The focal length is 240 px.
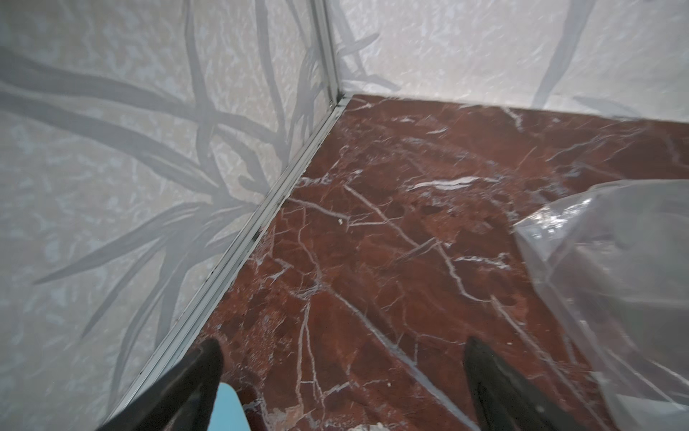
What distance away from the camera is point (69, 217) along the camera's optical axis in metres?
0.220

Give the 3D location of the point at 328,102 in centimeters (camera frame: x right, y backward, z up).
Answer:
(-3.4, -55.2, 23.9)

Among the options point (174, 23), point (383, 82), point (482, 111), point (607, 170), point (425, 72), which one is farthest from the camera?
point (383, 82)

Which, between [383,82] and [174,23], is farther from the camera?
[383,82]

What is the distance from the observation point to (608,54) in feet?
1.126

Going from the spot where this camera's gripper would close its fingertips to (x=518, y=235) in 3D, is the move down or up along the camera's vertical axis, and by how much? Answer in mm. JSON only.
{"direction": "up", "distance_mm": 29}

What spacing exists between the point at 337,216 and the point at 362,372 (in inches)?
6.91

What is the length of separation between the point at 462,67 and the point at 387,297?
40.1 centimetres

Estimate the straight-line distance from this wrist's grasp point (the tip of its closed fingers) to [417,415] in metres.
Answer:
0.168

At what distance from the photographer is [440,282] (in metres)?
0.264

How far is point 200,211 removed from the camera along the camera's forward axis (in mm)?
335

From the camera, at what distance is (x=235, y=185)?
380mm

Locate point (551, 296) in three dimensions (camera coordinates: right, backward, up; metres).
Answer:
(0.203, -0.236, -0.075)

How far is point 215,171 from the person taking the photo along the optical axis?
13.55 inches

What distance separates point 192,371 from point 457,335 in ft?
0.757

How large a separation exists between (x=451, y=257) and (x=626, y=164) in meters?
0.266

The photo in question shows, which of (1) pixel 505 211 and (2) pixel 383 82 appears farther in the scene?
(2) pixel 383 82

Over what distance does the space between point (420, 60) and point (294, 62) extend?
0.756 feet

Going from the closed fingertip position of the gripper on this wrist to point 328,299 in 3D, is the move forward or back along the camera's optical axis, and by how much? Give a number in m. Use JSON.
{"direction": "forward", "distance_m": 0.177}

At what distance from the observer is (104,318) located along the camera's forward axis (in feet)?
0.853

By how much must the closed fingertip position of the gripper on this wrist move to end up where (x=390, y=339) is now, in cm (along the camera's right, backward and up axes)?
(4.8, -14.5, -6.6)

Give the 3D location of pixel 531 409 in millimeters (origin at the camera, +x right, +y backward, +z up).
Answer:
(48, -62, -47)

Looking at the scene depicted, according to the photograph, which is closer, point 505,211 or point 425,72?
point 505,211

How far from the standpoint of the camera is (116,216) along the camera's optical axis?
252 millimetres

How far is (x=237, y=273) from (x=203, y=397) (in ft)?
0.790

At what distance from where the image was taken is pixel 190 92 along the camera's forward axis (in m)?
0.290

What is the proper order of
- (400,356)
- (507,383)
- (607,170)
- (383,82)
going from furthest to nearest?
(383,82) > (607,170) > (400,356) > (507,383)
